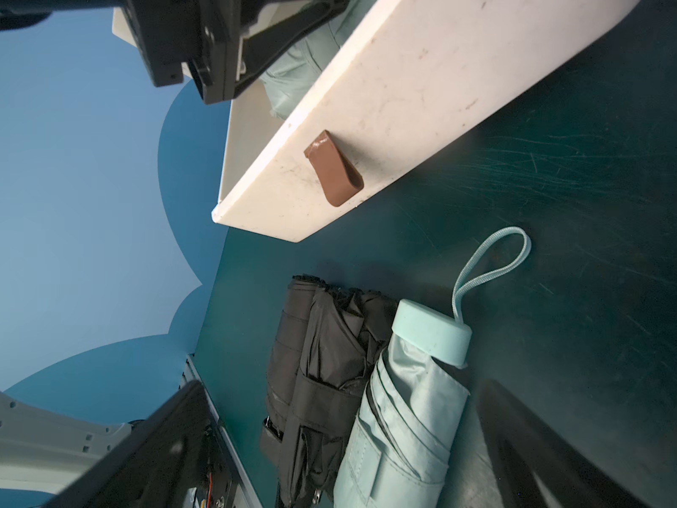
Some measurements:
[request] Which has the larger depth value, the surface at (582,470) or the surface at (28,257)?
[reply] surface at (28,257)
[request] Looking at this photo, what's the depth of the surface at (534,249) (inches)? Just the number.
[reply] 7.1
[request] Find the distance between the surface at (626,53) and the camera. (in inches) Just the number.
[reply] 6.5
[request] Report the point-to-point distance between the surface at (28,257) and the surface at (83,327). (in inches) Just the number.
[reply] 6.5
